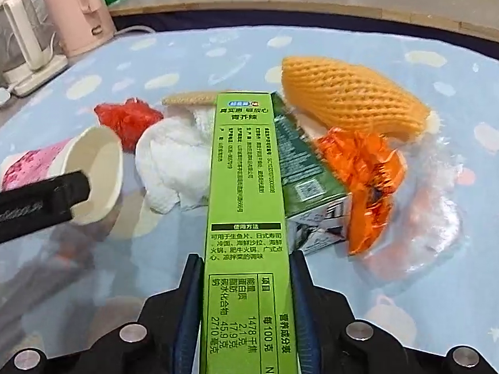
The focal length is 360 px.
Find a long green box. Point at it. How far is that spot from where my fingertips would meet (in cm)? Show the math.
Where the fingertips would meet: pixel (249, 276), depth ≈ 12.9 cm
Long green box: pixel (248, 363), depth ≈ 9.0 cm
Ahead = object depth - fingertip depth = 9.0 - 12.9 = -3.9 cm
Right of the fingertips ≈ 0.0 cm
Down from the fingertips ≈ 1.6 cm
Distance = √(ahead² + right² + down²) = √((-3.9)² + 0.0² + 1.6²) = 4.2 cm
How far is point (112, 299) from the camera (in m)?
0.222
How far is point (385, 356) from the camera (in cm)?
6.8
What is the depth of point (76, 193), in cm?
18.6
